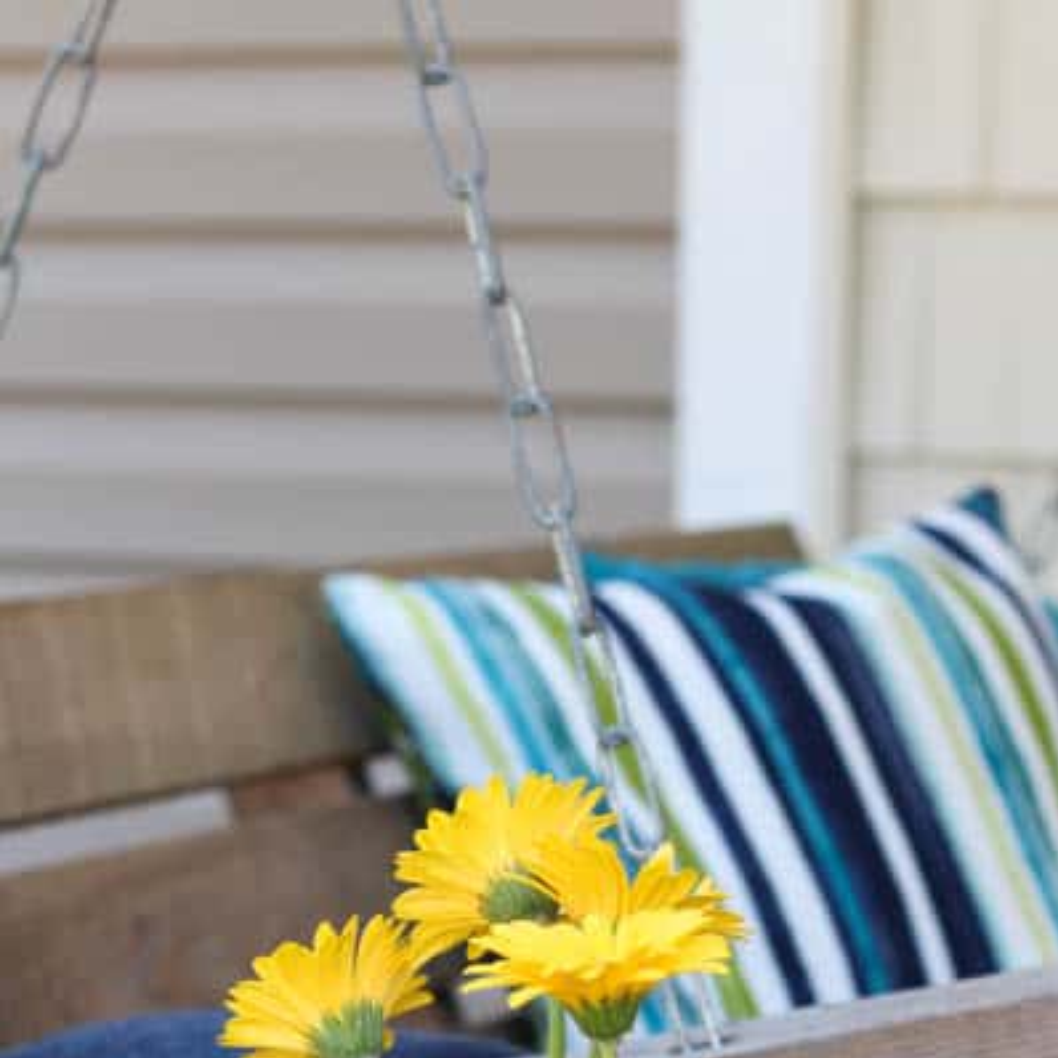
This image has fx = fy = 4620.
**Question:** Do you think the yellow daisy flower head located at [610, 937] or the striped throw pillow located at [798, 745] is closer to the camera?
**Answer:** the yellow daisy flower head

**Question:** Camera-to-spot at [820, 907] range? Measure in feet.
**Answer:** 9 feet

**Question:** From the camera, how far is the spot at [17, 748]? Measure in feet.
**Answer:** 8 feet

**Question:** camera to the spot at [836, 774] distance pls
Measure in feet.
**Answer:** 9 feet

**Question:** i need the depth for the spot at [264, 889]
Measure in feet.
**Answer:** 9 feet

**Question:** I'd like to know the distance between the yellow daisy flower head located at [610, 937] and the spot at [820, 907]. Measure in feet.
**Answer:** 4 feet

